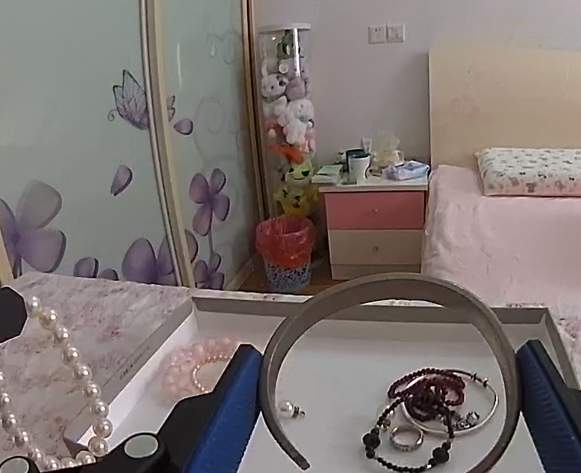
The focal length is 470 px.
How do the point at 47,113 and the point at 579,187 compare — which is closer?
the point at 47,113

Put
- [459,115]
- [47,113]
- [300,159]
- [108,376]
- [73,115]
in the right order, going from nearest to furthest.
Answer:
[108,376] < [47,113] < [73,115] < [459,115] < [300,159]

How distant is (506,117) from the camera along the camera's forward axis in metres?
1.963

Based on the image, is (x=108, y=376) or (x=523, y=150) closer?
(x=108, y=376)

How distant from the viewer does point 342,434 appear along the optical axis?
11.77 inches

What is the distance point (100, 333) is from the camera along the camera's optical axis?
0.468 m

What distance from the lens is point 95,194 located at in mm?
1342

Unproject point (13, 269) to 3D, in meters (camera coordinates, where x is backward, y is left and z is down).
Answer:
(-1.029, 0.700, 0.080)

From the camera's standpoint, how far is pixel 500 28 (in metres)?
1.906

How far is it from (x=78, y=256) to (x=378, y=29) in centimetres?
167.0

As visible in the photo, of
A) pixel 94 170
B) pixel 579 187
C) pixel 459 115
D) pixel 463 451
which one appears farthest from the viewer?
pixel 459 115

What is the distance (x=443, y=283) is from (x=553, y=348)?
0.255 meters

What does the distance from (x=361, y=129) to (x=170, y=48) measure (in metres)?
1.049

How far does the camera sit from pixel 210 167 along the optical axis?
1978 millimetres

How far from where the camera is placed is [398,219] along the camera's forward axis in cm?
198.5

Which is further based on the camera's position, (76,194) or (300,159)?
(300,159)

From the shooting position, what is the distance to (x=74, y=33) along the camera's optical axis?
1.177 metres

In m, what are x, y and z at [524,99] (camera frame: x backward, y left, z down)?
(-1.913, -1.056, -0.642)

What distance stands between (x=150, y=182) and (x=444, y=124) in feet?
4.347

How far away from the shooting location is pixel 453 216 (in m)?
1.544

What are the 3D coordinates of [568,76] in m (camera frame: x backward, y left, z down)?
(-1.816, -1.253, -0.752)

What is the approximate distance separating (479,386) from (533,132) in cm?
198.5

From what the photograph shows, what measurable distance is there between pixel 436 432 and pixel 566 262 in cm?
106.9
